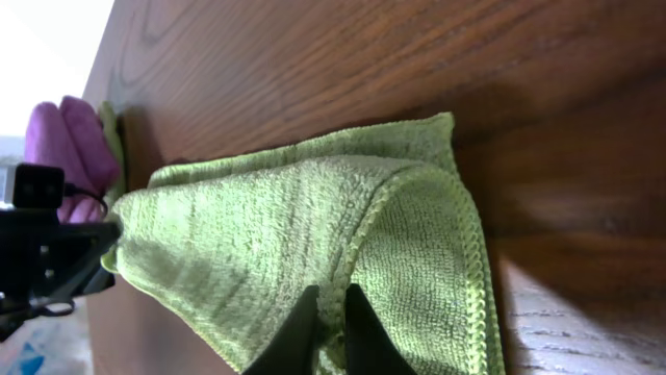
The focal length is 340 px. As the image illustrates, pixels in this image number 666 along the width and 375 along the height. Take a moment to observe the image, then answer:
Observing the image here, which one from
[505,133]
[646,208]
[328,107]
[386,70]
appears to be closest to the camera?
[646,208]

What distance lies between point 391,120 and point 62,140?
0.446m

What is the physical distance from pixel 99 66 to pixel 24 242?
0.359 metres

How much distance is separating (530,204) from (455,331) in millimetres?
44

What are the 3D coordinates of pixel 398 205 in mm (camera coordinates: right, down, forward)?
(23, 7, 114)

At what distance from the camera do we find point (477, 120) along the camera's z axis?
0.104m

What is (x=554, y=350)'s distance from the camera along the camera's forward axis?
0.093 m

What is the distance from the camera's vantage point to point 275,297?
157mm

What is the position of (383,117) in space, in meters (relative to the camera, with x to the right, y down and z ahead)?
(0.021, -0.026, 0.131)

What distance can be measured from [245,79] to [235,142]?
0.039 meters

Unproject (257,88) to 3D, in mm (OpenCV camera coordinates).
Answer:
(-42, -56, 194)

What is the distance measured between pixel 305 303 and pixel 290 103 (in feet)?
0.387

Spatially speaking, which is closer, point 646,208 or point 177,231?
point 646,208

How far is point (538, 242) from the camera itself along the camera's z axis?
0.308ft

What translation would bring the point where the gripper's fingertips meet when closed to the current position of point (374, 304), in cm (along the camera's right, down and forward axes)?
(1.6, 0.9, 2.9)

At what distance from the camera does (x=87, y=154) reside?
41.2cm

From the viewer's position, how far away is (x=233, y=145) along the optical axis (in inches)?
8.64

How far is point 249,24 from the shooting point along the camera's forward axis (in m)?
0.197

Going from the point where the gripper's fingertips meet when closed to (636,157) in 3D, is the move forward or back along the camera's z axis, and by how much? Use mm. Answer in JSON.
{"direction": "back", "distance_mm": 17}

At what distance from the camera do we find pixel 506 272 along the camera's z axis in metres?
0.101

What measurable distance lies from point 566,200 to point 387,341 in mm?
63

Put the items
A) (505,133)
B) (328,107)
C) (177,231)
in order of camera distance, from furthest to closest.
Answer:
(177,231)
(328,107)
(505,133)

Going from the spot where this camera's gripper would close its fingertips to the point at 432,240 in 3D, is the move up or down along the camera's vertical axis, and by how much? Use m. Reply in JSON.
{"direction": "up", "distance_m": 0.017}

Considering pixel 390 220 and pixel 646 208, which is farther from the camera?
pixel 390 220

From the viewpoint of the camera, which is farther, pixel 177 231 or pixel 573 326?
pixel 177 231

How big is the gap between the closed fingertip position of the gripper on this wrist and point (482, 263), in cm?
4.7

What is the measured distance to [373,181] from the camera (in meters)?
0.097
